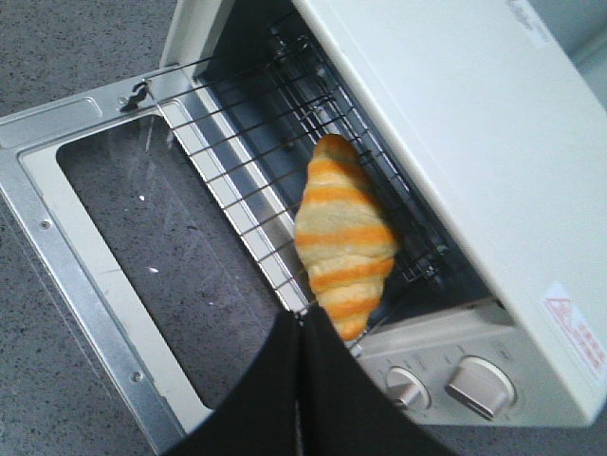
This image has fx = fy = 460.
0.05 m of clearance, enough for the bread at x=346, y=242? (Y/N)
N.

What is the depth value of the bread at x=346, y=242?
31.2 cm, roughly.

